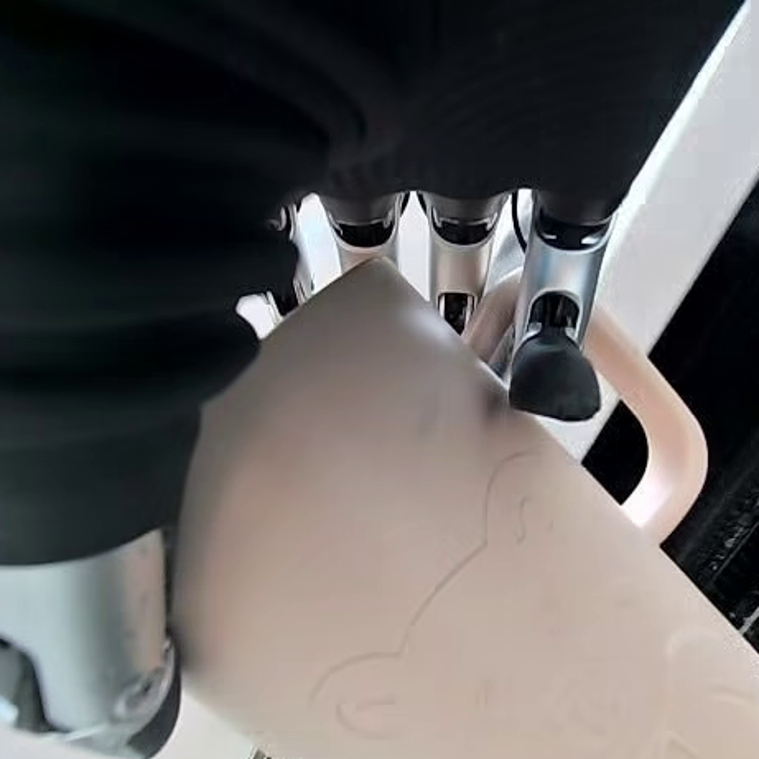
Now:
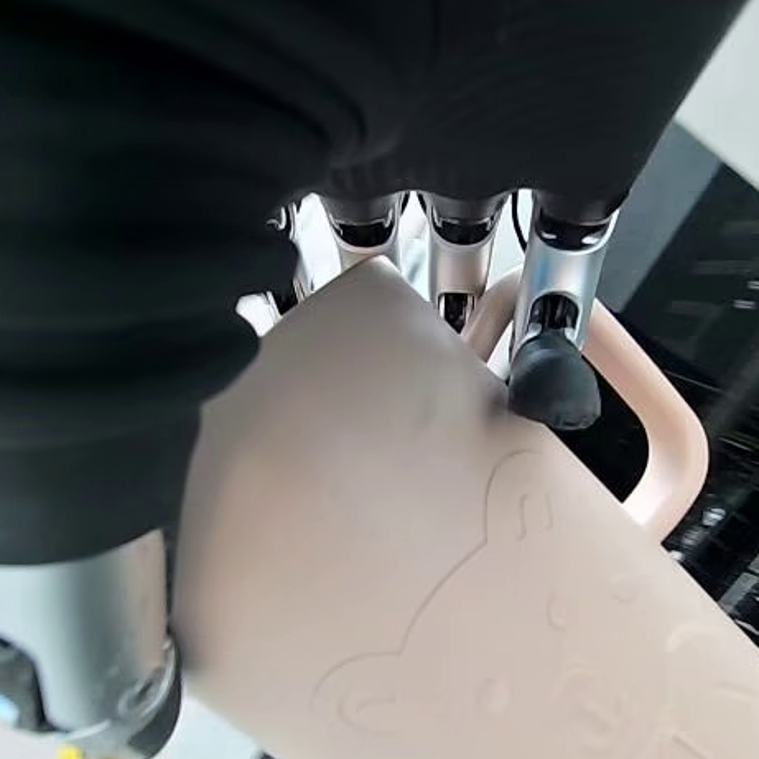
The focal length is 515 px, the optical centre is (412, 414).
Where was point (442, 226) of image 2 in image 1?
on the gripper
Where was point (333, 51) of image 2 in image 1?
on the gripper
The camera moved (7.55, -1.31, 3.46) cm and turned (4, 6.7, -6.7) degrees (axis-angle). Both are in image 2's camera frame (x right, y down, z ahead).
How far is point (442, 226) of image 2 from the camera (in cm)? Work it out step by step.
Match in image 1: it moves with the camera, so can't triangulate
Depth ~ 13.4 cm
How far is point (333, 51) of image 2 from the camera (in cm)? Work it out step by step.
Match in image 1: it moves with the camera, so can't triangulate
Depth ~ 4.7 cm
